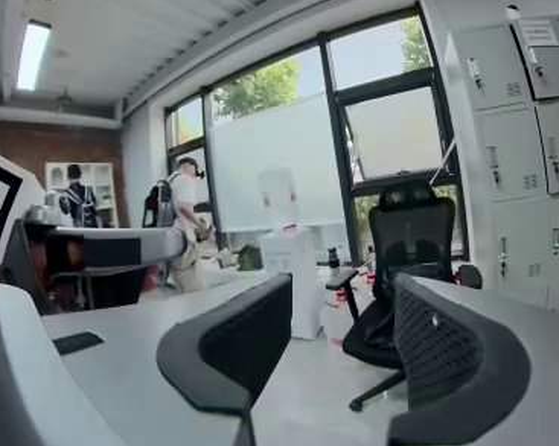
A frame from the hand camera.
- If you measured straight from the point at (140, 22) to the point at (447, 64) with a ruler, what would you get?
[a] 1.41 m
[b] 2.65 m
[c] 5.00 m
- b
- If you measured straight from the point at (319, 303) to the point at (130, 67) with a ruler, what would you get?
[a] 6.57 m
[b] 3.41 m
- b
- If you measured straight from the point at (480, 247) to the point at (168, 54) with a ruler, what would you get?
[a] 3.51 m
[b] 7.03 m
[c] 0.87 m
[d] 1.75 m
- a
- Depth to the point at (447, 64), please.
[a] 0.54 m
[b] 0.89 m
- b
- When you look at this picture and think about how far things are from the camera, which would you say is nearer, the point at (168, 54) or the point at (154, 128)?
[a] the point at (154, 128)
[b] the point at (168, 54)
- b
